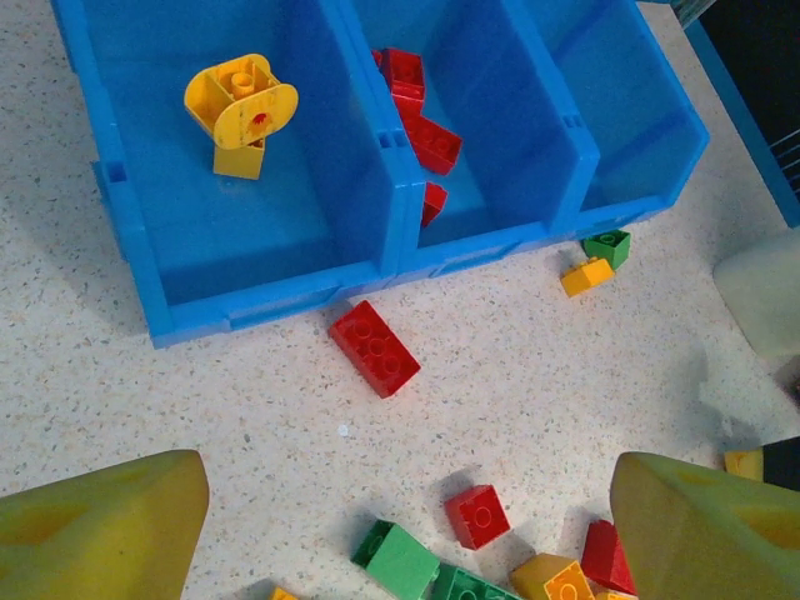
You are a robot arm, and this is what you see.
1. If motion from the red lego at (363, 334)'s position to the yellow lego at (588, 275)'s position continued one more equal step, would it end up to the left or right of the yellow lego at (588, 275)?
Right.
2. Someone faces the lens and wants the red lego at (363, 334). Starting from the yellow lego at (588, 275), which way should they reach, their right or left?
Right.
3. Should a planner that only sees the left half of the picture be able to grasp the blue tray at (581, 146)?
No.
